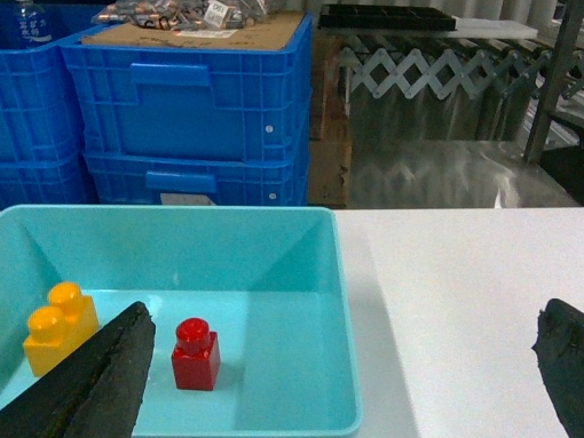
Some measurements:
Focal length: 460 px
In the robot's view, is the red block at (195, 357) wider than 6.5cm?
no
The blue crate at (151, 102) stays where it is. Does the blue box at (257, 271) need to be moved left or right to reach it?
left
When the blue box at (257, 271) is moved to the blue crate at (151, 102), is the motion up or down in the image?
up
Look at the blue crate at (151, 102). Is the red block at (195, 357) closer to the camera than that, or farther?
closer
